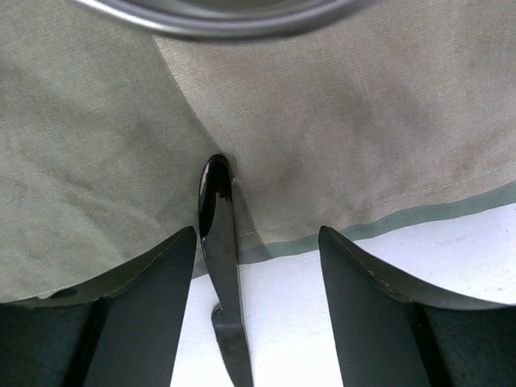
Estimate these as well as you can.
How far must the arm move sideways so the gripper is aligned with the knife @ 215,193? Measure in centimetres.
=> For the knife @ 215,193: 1.8 cm to the left.
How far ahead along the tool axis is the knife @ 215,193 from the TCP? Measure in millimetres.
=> Roughly 8 mm ahead of the tips.
